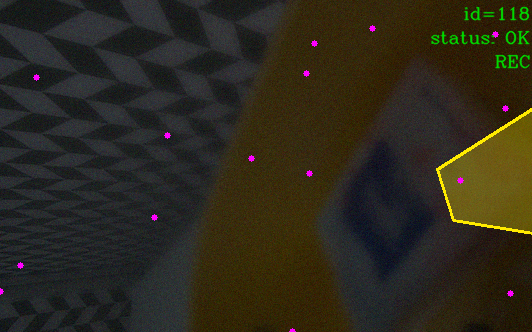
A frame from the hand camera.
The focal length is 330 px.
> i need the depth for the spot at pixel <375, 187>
97 mm
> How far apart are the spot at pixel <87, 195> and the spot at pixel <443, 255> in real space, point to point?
348 mm
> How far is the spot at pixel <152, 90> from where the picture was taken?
217 mm
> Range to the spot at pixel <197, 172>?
330 mm
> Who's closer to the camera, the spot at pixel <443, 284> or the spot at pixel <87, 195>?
the spot at pixel <443, 284>
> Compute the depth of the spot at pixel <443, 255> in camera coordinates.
78 mm
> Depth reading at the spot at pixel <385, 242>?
92 mm
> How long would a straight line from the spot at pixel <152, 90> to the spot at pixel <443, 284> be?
190 mm
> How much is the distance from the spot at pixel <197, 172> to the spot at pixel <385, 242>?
256 mm
